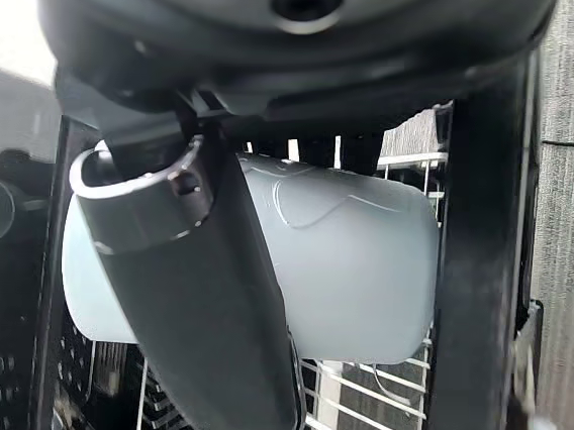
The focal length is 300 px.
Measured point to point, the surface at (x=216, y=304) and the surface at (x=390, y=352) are 59mm apart.
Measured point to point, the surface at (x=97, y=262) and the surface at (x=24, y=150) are 225mm apart.
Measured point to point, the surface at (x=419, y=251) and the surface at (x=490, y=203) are 22mm apart.
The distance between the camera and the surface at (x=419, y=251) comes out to 94mm.
